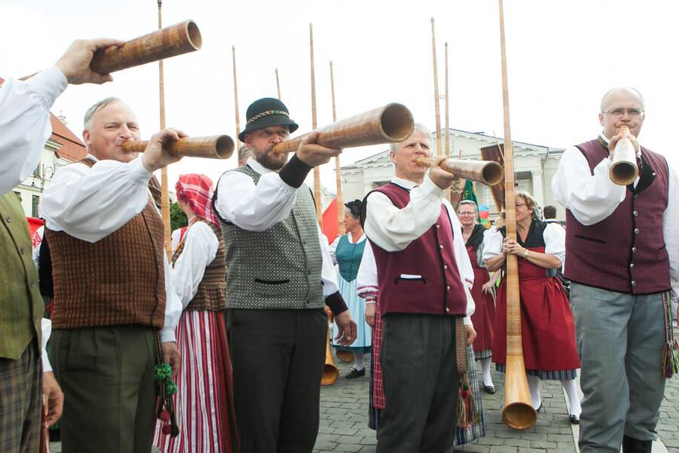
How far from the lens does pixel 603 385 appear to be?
3130mm

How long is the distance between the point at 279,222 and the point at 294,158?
703mm

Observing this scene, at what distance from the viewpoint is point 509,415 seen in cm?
478

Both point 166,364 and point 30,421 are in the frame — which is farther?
point 166,364

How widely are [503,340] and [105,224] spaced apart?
4429 mm

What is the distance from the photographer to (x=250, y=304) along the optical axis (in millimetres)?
3062

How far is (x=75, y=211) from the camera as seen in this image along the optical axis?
83.2 inches

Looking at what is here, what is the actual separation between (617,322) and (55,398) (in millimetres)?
2657

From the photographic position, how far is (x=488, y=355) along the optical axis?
6.48m

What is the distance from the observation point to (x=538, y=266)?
5.64m

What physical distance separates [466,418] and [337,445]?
1.28 meters

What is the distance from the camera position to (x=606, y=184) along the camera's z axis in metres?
3.03

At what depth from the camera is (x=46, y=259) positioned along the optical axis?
8.99ft

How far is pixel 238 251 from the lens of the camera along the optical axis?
3.14 metres

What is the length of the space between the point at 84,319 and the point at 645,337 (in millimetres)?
2766

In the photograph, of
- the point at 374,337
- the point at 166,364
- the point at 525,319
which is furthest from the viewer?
the point at 525,319

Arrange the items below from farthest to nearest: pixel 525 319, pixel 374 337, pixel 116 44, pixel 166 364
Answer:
pixel 525 319
pixel 374 337
pixel 166 364
pixel 116 44

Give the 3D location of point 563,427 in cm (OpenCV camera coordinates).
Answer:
(182, 164, 503)

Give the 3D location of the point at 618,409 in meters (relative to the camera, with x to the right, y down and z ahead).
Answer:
(1.40, 0.92, 3.13)

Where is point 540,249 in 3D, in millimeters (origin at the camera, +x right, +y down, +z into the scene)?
(1869, 213, 5741)

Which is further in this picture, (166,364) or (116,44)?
(166,364)

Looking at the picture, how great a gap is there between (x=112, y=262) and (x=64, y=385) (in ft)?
1.67

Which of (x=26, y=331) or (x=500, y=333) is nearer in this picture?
(x=26, y=331)
